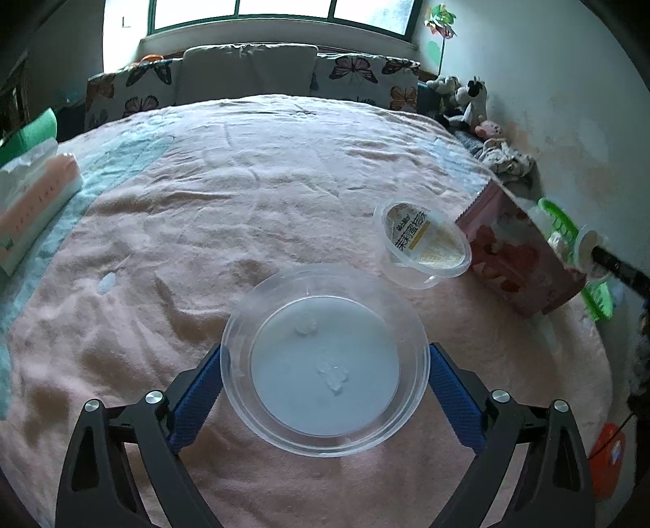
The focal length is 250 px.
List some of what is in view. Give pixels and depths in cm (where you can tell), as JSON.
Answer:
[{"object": "round clear plastic lid", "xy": [325, 362]}, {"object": "wrinkled pink blanket", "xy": [243, 183], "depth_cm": 20.2}, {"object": "glossy pink snack bag", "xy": [515, 252], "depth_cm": 14.9}, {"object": "lidded clear cup", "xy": [424, 244]}]

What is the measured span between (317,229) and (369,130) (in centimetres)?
25.6

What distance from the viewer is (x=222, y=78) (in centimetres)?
72.0

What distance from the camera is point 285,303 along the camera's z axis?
0.438ft

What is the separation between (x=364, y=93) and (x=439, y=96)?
53.5cm

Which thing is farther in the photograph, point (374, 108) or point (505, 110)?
point (505, 110)

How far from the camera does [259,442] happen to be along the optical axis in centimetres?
9.2

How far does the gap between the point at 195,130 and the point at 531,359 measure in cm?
45.4

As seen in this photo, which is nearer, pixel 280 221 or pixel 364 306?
pixel 364 306

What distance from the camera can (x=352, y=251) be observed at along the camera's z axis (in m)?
0.170

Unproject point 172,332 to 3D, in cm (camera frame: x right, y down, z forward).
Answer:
(-8.2, 3.0, 11.7)

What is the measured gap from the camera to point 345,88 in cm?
86.2

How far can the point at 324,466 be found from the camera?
9.0cm

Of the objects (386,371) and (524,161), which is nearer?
(386,371)

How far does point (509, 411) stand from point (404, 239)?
0.118m

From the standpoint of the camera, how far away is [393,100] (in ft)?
3.065

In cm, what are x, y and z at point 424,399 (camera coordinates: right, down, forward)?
(5.4, 6.6, 11.5)

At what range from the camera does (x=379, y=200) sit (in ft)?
0.706
